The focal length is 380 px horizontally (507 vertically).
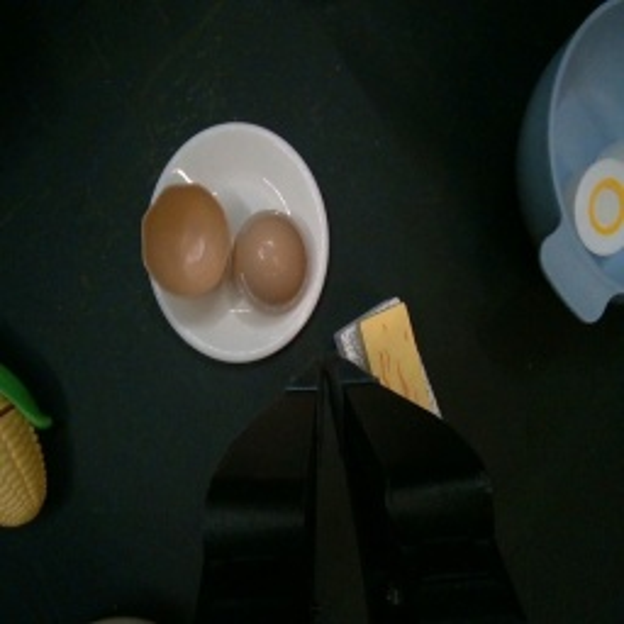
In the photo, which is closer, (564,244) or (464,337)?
(564,244)

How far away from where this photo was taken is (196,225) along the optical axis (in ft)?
0.56

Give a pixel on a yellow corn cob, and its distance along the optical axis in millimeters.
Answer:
(20, 452), 168 millimeters

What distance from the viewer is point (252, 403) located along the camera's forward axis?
0.655ft

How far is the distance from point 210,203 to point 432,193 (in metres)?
0.12

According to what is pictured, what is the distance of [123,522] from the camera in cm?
19.2

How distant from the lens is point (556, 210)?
16.1 cm

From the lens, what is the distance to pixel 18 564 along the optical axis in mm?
187

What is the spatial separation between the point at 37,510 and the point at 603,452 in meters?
0.30

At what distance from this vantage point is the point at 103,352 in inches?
7.61

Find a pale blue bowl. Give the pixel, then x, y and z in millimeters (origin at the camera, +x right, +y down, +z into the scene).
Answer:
(564, 266), at (106, -15, 159)

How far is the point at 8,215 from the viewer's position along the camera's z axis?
19.1cm

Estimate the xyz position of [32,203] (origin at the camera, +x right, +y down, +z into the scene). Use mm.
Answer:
(-142, -42, 192)

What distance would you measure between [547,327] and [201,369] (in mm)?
194

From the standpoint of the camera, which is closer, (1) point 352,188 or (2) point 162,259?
(2) point 162,259

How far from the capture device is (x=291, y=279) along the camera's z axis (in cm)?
18.0

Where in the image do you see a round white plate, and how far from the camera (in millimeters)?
(210, 330), 193 millimeters

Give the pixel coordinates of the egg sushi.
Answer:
[403, 364]

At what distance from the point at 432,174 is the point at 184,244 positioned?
0.14 metres

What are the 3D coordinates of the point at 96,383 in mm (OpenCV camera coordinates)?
(-110, 26, 193)
